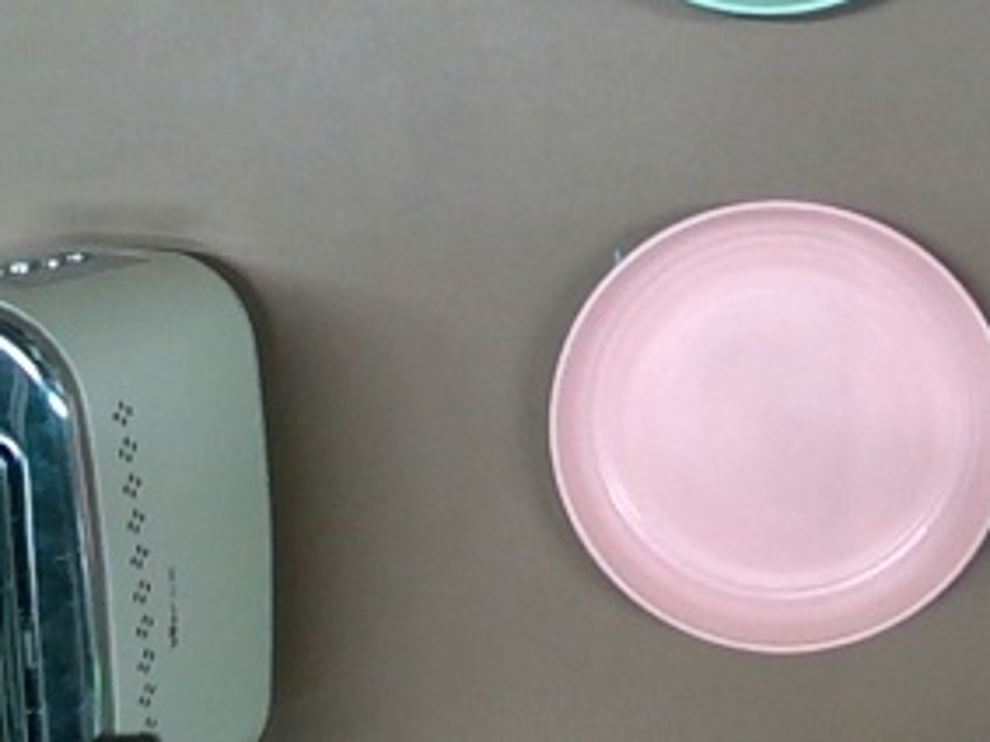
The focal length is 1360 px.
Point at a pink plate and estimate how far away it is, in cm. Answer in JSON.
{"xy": [781, 425], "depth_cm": 60.5}
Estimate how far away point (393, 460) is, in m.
0.624
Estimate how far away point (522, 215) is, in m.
0.604
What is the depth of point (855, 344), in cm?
59.7
